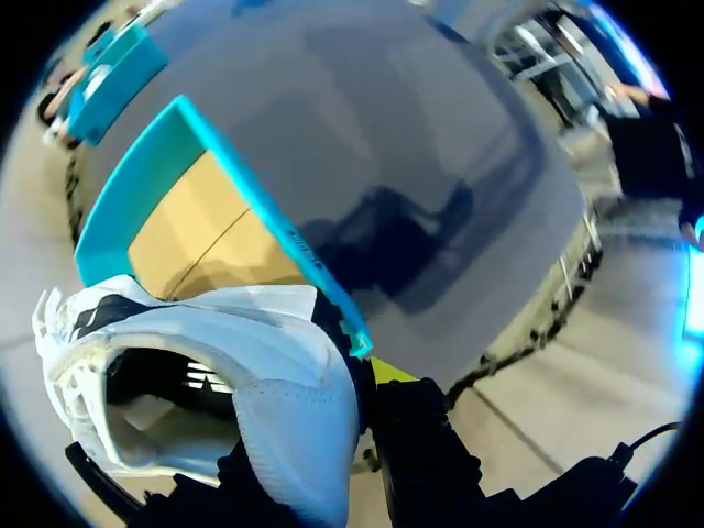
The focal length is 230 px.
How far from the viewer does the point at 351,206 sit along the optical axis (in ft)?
1.085

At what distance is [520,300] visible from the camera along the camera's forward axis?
1.209 ft

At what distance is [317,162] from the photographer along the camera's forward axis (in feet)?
1.056

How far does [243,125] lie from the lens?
1.007ft

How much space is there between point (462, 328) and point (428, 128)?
0.351 meters

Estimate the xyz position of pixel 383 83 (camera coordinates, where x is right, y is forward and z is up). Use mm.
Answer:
(60, 318, 337)

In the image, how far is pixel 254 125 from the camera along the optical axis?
309 millimetres

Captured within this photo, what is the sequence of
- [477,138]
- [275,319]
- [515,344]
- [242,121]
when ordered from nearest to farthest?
[275,319] → [242,121] → [477,138] → [515,344]

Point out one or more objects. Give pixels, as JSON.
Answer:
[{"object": "box", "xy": [237, 193]}, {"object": "shoe", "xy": [220, 374]}]

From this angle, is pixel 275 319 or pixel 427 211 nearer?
pixel 275 319

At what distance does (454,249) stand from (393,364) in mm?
212

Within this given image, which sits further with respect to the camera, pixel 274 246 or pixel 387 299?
pixel 387 299

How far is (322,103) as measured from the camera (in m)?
0.314

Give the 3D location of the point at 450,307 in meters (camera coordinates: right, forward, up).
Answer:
(0.165, 0.355, -0.063)

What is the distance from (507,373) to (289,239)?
1.489m

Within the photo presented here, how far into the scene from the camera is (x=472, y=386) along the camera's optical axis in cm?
109.4

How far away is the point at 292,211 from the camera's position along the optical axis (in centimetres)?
32.5

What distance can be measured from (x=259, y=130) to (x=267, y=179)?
9.5 cm
